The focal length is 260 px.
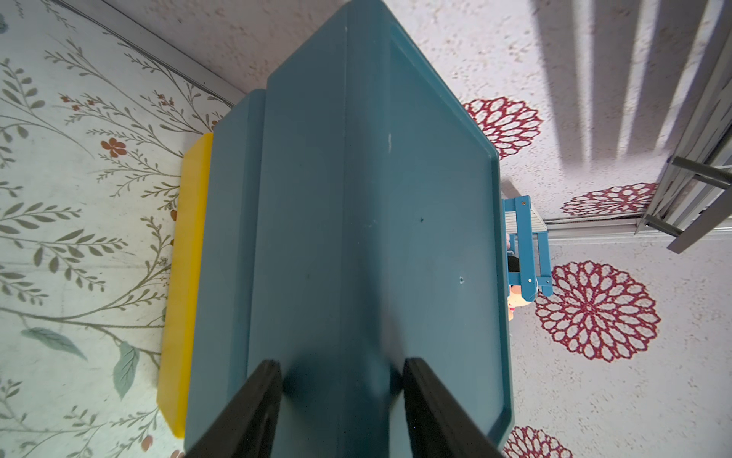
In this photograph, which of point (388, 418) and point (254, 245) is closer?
point (388, 418)

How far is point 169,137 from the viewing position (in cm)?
23.2

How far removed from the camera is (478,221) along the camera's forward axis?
18.4 centimetres

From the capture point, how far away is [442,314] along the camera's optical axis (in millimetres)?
130

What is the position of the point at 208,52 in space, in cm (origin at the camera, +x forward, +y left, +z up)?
(26.5, 14.4, 16.9)

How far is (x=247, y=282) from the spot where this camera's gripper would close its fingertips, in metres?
0.064

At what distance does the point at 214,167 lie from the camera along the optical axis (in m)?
0.171

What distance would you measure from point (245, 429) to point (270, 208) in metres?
0.078

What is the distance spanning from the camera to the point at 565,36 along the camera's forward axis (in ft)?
0.769

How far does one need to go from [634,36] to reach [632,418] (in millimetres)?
719

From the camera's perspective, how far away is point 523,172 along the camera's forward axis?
1.533ft

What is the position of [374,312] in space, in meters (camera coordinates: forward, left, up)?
(0.077, -0.008, -0.024)

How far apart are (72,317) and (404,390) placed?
0.772 feet

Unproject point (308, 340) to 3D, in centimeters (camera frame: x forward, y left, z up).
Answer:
(8.6, 1.3, -3.6)

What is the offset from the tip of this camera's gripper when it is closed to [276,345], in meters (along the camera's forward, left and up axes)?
(0.002, 0.027, 0.008)

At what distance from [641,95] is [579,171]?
0.186 metres

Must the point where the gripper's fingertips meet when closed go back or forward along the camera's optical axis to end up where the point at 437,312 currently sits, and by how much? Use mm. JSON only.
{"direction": "forward", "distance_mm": 29}

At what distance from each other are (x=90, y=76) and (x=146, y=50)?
0.179 ft

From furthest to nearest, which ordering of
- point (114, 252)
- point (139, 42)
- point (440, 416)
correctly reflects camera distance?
point (139, 42) → point (114, 252) → point (440, 416)

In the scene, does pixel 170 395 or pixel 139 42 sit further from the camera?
pixel 139 42

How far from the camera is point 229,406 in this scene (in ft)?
0.245

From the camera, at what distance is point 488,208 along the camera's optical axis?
20.1 centimetres

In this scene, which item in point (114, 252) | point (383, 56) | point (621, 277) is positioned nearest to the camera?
point (383, 56)

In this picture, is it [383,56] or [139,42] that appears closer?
[383,56]

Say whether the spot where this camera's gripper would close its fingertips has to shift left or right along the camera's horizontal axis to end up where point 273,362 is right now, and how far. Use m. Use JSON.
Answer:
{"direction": "left", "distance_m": 0.027}

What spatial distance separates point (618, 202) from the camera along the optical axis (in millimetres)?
536

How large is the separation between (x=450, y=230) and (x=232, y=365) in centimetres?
13.0
